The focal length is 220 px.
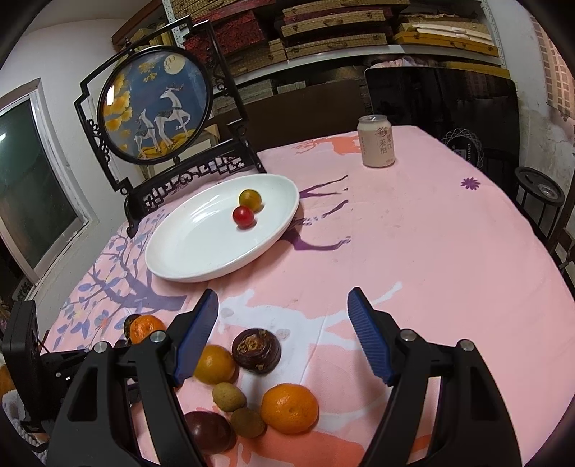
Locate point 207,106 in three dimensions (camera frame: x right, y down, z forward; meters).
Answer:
(-0.181, -0.302, 0.438)

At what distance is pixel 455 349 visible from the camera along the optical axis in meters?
0.061

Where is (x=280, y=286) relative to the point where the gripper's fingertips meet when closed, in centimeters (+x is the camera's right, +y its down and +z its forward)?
(-0.6, 1.8, 9.7)

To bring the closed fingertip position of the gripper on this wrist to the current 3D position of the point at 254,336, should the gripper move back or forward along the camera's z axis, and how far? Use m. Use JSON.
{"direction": "forward", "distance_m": 0.038}

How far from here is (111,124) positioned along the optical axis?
36.7 centimetres

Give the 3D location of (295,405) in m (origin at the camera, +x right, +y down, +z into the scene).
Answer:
(0.007, 0.107, 0.108)

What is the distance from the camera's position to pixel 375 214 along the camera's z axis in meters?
0.266

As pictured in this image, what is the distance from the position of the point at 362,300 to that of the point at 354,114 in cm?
112.1

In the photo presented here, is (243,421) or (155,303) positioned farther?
(155,303)

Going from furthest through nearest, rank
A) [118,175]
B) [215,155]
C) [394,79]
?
[118,175] → [394,79] → [215,155]

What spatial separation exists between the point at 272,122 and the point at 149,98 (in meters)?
0.809

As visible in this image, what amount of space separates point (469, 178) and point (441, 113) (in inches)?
35.70

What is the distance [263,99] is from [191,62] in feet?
2.435

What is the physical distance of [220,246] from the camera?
303 millimetres

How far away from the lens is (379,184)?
317mm

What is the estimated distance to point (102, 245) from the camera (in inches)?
40.88

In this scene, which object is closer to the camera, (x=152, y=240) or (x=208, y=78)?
(x=152, y=240)

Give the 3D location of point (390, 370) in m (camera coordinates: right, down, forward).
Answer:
(0.037, 0.047, 0.060)

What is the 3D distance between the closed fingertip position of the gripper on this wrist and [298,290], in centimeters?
8.9

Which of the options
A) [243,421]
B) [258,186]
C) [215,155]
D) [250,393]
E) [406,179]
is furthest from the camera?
[215,155]

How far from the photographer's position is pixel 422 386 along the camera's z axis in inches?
1.82

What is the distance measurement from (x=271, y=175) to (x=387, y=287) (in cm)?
27.5

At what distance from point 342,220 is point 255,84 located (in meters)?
1.117

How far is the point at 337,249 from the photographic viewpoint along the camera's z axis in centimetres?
24.1

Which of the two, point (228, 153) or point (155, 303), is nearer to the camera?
point (155, 303)

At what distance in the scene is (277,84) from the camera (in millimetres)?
1019

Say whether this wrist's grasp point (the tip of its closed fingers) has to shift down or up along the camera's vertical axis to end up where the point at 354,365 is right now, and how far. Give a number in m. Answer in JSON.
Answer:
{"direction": "down", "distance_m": 0.063}
